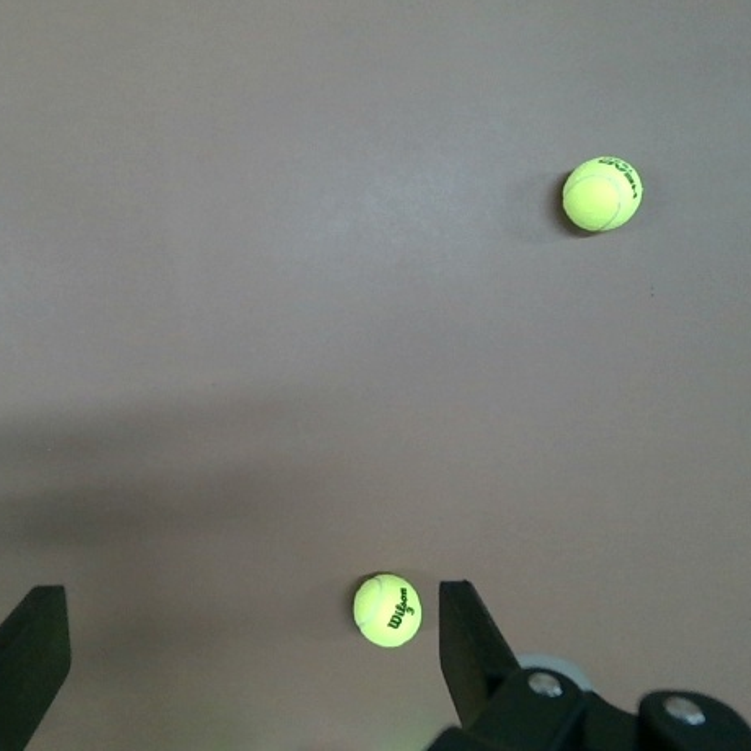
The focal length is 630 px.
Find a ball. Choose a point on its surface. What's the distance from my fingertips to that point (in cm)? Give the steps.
Where the fingertips would meet: pixel (254, 591), depth ≈ 16.4 cm
Ball: pixel (603, 188), depth ≈ 55.7 cm
Forward = object depth − fingertip depth = 55.7 − 16.4 = 39.3 cm
Right of the fingertips ≈ 28.3 cm
Down from the fingertips ≈ -21.4 cm
Straight-line distance = √(forward² + right² + down²) = √(39.3² + 28.3² + (-21.4)²) = 52.9 cm
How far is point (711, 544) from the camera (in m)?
0.651
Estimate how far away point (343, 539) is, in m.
0.666
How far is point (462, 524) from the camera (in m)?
0.659
